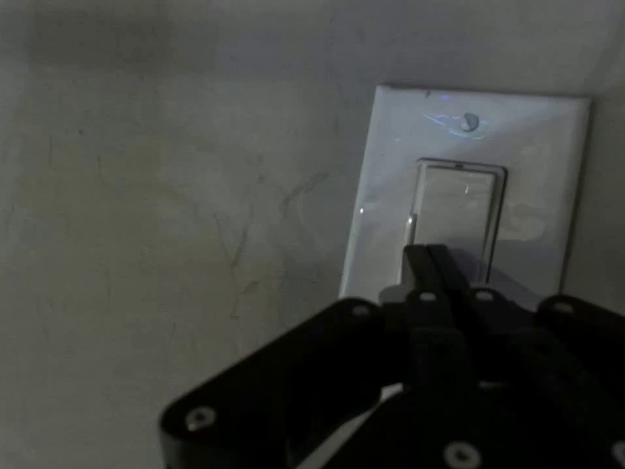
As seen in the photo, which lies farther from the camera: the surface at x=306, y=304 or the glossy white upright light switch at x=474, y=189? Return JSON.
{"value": "surface at x=306, y=304"}

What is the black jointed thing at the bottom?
It is a gripper.

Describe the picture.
A black gripper is reaching up to a white rocker light switch on a scuffed, dimly lit wall.

